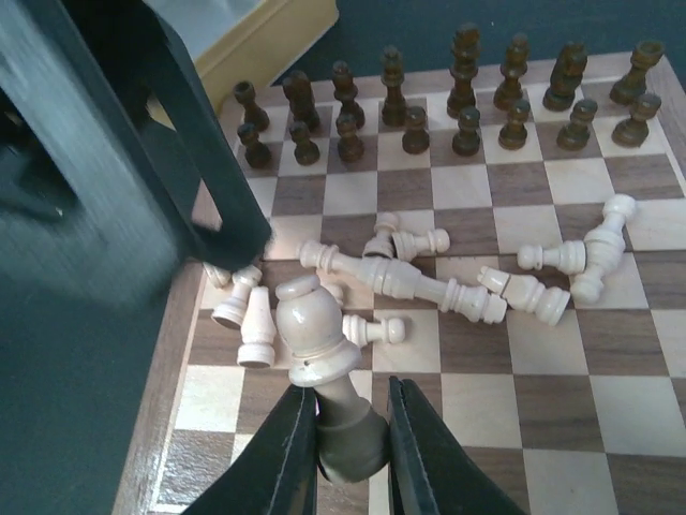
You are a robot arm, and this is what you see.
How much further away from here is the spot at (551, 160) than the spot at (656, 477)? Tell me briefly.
7.5 cm behind.
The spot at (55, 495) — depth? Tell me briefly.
Maybe 21.2 cm.
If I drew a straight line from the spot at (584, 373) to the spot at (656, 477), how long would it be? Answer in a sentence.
I get 4.2 cm.
